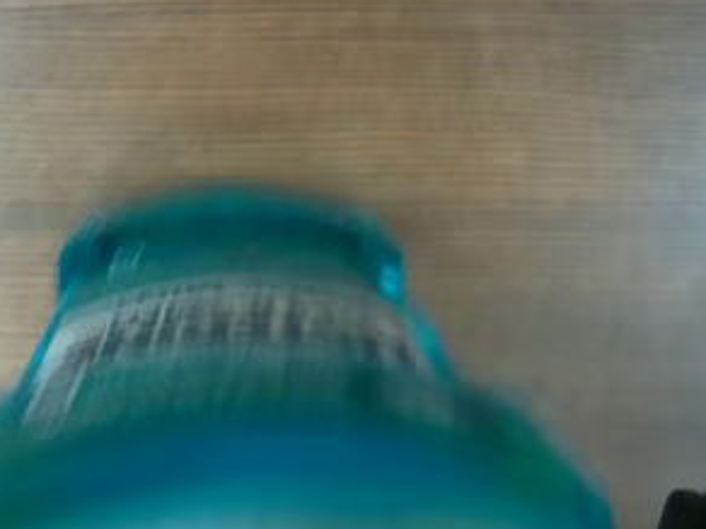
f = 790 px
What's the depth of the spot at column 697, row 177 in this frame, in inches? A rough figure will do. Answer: About 8 in
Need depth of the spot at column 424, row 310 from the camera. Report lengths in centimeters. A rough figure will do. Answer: About 21 cm
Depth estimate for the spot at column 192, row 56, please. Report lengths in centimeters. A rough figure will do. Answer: About 18 cm
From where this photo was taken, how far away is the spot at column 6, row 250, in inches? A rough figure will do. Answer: About 7 in
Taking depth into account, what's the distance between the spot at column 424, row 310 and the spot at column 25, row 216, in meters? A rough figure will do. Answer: About 0.11 m
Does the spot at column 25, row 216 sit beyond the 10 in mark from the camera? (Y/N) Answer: N
